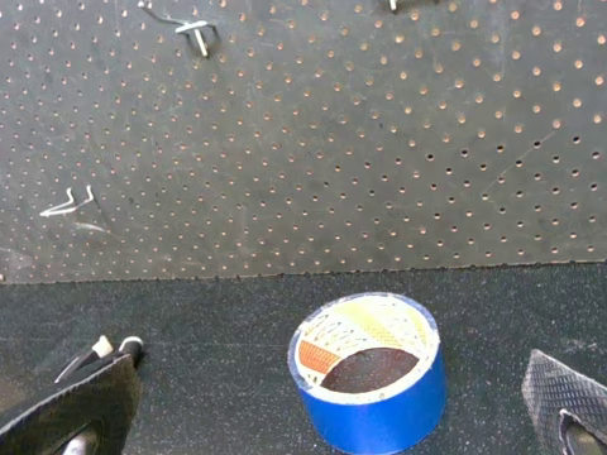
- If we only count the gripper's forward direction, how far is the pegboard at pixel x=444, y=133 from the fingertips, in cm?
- 24.4cm
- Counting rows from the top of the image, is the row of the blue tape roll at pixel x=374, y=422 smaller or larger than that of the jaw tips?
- larger
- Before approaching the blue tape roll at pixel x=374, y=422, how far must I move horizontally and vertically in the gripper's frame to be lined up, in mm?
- right 21mm, down 118mm
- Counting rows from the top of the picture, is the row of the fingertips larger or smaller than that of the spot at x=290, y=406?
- smaller
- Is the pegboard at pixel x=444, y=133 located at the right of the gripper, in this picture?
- yes
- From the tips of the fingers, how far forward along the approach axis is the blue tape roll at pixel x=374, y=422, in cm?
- 7.1cm
